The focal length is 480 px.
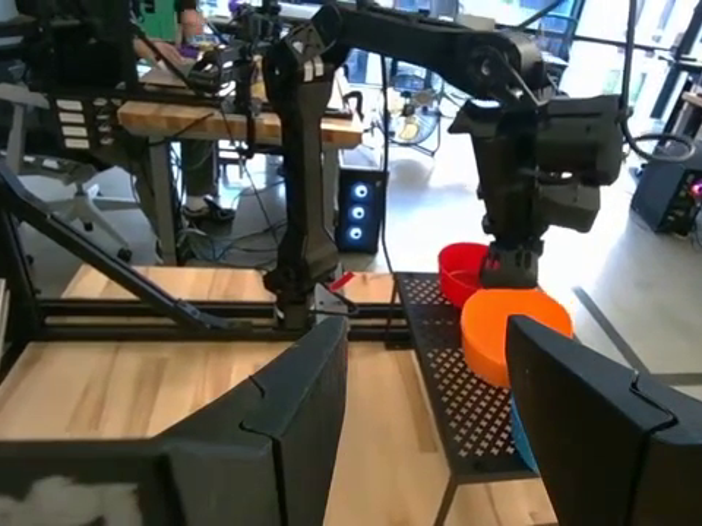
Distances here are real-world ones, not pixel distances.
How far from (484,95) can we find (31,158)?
2182mm

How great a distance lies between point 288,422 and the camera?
0.207 ft

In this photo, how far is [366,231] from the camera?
250.1 cm

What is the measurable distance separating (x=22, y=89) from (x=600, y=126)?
194.5cm

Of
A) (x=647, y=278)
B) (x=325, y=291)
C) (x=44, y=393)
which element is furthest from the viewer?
(x=647, y=278)

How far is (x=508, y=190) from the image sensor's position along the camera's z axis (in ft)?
1.460

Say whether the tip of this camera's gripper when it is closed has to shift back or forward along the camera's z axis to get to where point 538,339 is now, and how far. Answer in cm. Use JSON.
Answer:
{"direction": "back", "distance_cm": 1.9}

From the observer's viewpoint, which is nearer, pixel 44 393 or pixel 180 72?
pixel 44 393

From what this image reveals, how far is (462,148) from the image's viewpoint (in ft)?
13.969

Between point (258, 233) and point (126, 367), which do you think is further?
point (258, 233)

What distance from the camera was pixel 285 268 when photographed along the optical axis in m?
0.669

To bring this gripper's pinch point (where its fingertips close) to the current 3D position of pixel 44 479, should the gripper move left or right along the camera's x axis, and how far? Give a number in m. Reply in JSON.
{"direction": "left", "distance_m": 0.042}

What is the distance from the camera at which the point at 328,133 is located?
1.597m

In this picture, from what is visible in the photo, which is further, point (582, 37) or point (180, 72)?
point (582, 37)

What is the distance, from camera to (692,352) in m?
2.113

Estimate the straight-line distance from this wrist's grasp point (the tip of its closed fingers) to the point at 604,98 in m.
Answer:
0.363

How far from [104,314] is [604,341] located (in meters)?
2.117

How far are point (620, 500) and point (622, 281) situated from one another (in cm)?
297.5

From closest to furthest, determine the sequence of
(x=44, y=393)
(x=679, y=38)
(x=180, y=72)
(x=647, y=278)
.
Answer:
1. (x=44, y=393)
2. (x=180, y=72)
3. (x=647, y=278)
4. (x=679, y=38)

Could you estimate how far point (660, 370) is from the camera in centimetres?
199.5

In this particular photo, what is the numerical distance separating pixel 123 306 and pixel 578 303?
2.266m

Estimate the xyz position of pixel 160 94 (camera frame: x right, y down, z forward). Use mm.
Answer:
(-637, -569, 1652)

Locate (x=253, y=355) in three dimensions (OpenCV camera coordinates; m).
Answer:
(-0.139, 0.134, 0.705)

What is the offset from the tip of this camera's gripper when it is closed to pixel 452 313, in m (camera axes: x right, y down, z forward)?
(0.112, 0.047, 0.501)

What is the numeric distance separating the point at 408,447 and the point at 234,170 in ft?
9.047

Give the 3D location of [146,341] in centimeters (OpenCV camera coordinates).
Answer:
(-29.1, 11.2, 71.0)

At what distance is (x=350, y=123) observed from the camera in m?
1.658
